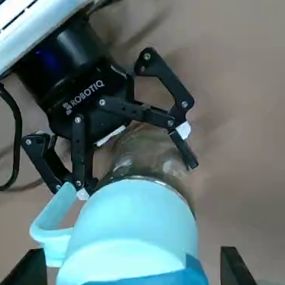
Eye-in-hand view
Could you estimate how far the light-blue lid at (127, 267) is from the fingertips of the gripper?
That's about 0.04 m.

